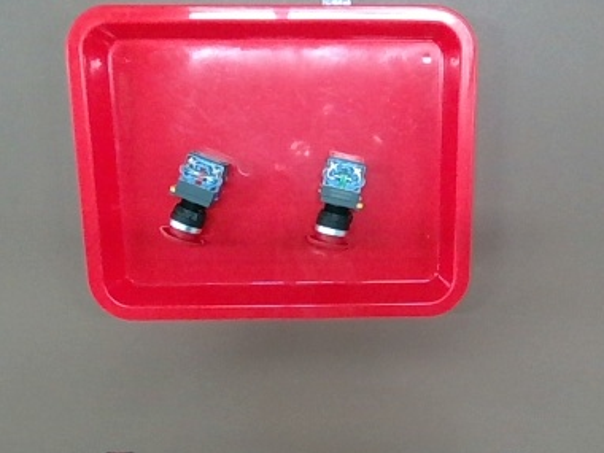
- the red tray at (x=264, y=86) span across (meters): 0.329
